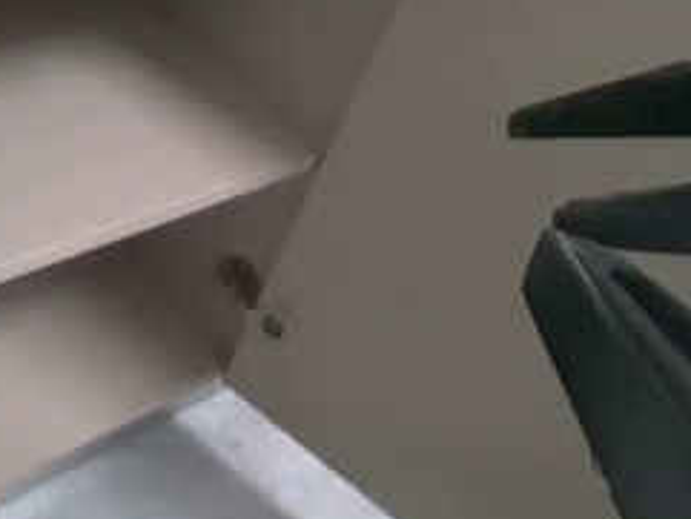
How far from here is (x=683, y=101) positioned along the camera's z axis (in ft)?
1.279

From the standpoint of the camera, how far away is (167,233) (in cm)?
95.9

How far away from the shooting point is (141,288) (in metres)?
0.989

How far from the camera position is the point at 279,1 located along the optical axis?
0.786 meters

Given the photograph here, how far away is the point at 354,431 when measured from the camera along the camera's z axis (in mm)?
887

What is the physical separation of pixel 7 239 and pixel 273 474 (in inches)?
20.70

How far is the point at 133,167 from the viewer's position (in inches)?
28.34

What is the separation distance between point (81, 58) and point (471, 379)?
426 mm

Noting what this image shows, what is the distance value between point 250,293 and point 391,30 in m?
0.297

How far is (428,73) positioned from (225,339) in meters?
0.365

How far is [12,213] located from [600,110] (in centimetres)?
39.3

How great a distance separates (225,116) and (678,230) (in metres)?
0.544

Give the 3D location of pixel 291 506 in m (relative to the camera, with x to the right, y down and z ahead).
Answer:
(-0.061, 0.268, 1.016)

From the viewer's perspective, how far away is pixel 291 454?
1.060 metres

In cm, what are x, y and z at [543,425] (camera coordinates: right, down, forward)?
(14.8, 13.1, 77.9)

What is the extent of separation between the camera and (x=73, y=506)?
910 millimetres

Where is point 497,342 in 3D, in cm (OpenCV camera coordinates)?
(11.2, 6.6, 77.1)

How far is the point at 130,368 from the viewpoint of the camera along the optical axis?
0.915 metres
